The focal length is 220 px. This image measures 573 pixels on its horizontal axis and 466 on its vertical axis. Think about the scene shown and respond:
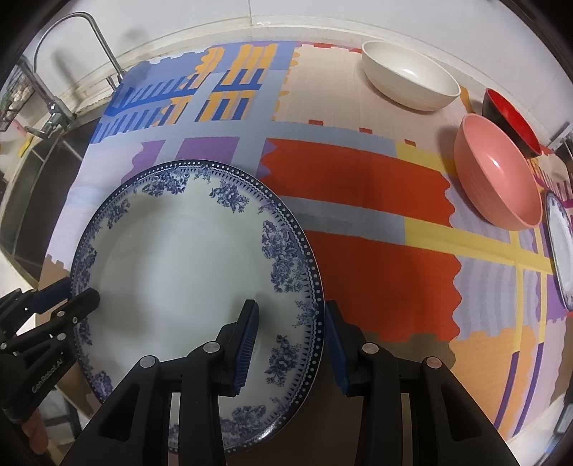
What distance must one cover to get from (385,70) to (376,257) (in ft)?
0.613

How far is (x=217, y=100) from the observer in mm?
205

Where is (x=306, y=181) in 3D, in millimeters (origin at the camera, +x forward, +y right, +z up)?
(170, 13, 52)

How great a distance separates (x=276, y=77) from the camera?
0.215 metres

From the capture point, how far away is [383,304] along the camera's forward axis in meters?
0.142

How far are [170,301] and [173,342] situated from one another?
2.9 cm

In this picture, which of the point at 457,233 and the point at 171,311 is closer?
the point at 171,311

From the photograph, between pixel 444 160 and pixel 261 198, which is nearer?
pixel 261 198

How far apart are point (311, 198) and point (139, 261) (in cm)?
14.3

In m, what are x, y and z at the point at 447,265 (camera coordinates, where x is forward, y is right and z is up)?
(0.149, 0.130, -0.015)

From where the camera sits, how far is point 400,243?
0.507ft

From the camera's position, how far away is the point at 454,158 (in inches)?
6.16

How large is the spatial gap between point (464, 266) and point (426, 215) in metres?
0.058

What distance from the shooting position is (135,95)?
0.753 feet

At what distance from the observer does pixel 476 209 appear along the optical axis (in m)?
0.163

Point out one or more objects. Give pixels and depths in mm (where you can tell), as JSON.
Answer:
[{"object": "red bowl", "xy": [512, 118]}, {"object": "pink bowl", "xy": [498, 179]}, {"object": "white bowl", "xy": [408, 81], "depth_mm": 146}, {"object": "patterned mat", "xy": [358, 215], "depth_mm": 161}]

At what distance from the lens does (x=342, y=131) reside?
0.186 m
